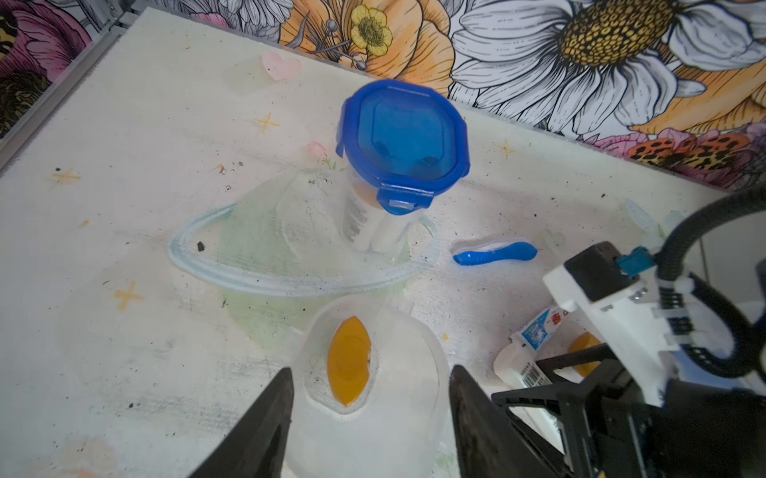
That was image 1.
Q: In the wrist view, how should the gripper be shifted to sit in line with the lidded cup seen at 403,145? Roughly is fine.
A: right 19 mm / up 57 mm
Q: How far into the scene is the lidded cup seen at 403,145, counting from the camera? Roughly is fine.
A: 170 mm
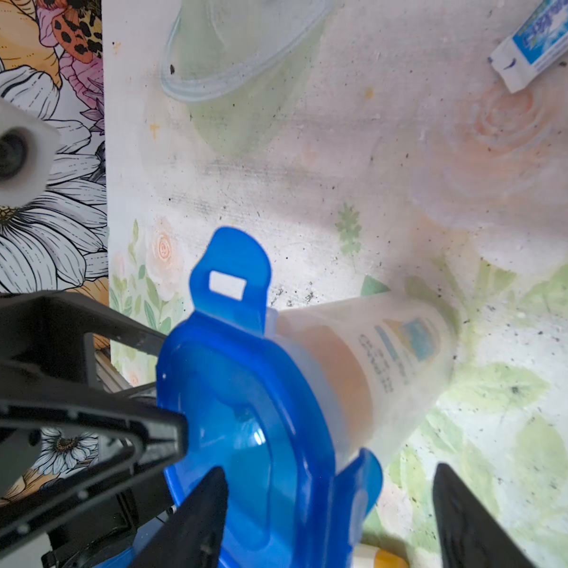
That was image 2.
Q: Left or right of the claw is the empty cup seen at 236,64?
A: left
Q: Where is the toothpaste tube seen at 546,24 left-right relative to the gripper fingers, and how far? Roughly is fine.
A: right 100 mm
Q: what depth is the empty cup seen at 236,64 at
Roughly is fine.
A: 285 mm
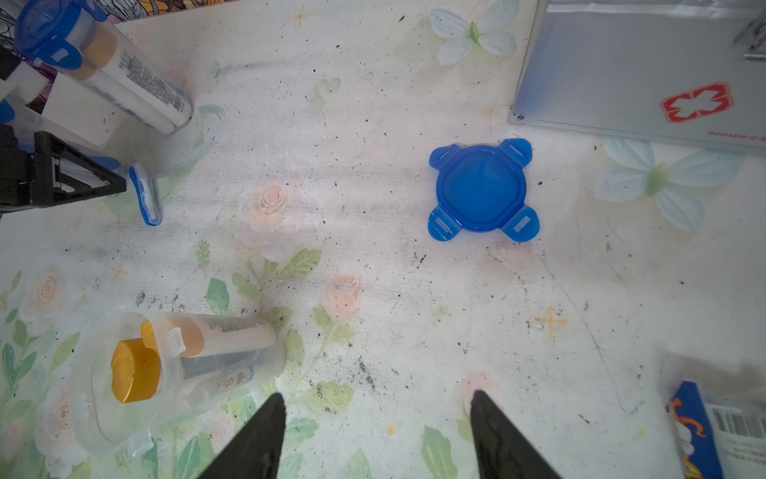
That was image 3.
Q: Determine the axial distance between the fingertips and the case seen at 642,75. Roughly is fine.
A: 172 mm
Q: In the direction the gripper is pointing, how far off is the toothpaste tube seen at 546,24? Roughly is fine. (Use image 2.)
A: 123 mm
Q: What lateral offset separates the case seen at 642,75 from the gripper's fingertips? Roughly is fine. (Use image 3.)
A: right 197 mm
